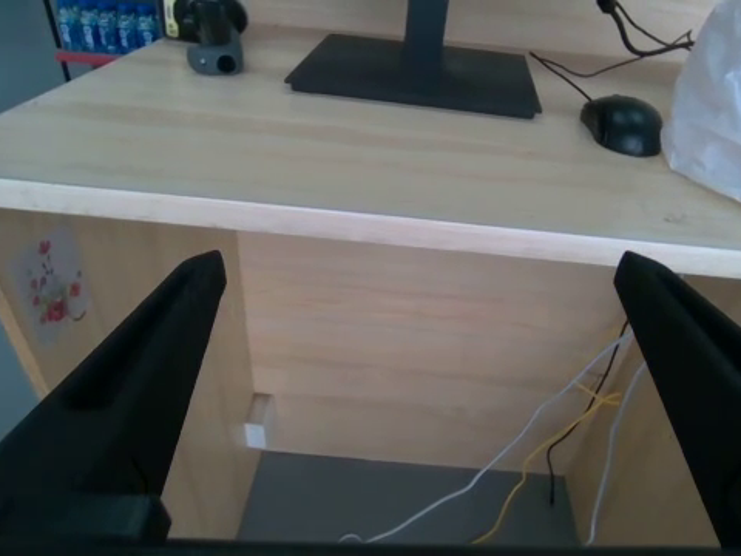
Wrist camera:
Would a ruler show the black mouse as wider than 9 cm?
Nope.
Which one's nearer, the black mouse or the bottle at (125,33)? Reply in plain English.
The nearer one is the black mouse.
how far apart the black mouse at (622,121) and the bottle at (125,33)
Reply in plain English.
128 cm
